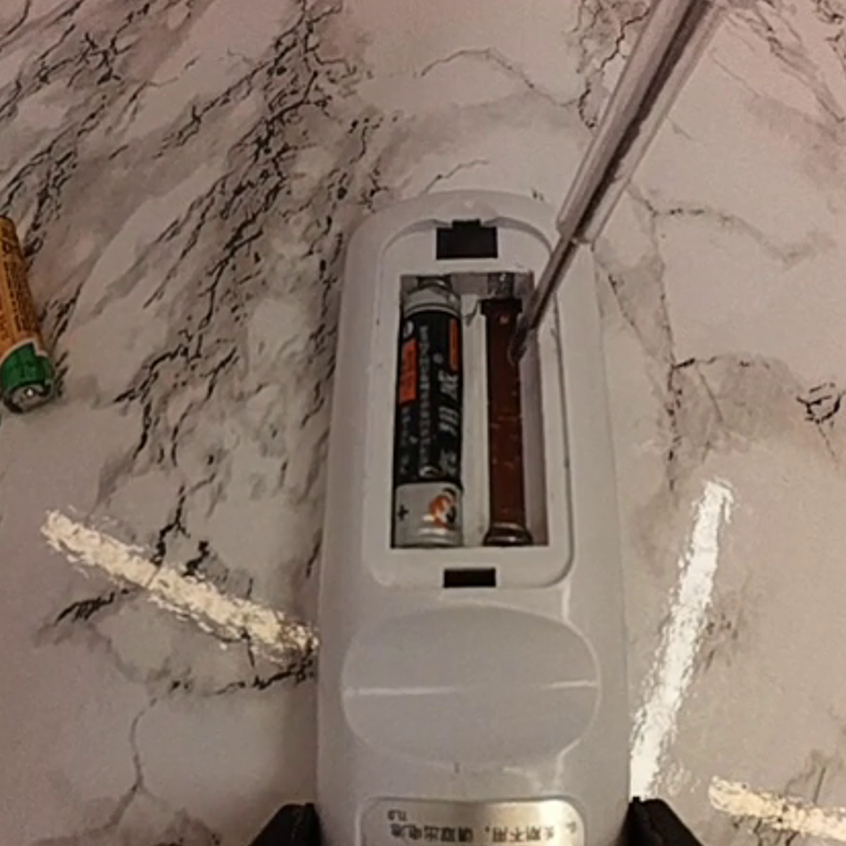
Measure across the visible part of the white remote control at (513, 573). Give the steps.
Actual span ≈ 4.2 cm
Edges: (320, 575), (619, 572)
Span in the image = √((619 − 320)² + (575 − 572)²) = 299 px
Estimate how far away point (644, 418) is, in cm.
13.1
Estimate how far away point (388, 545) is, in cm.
9.3
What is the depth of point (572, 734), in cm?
8.3
